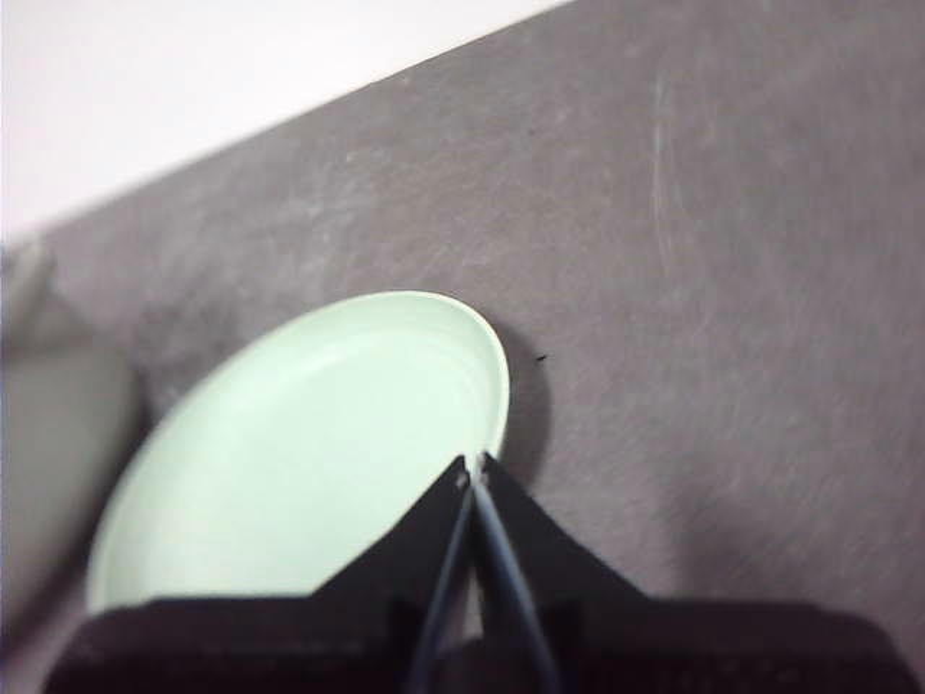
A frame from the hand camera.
**Question:** lateral offset of the plate near <297, 454> from the gripper fingers?
**Answer:** Left by 84 millimetres.

**Question:** Can you tell how far the plate near <297, 454> is from the camera?
**Answer:** Approximately 312 millimetres.

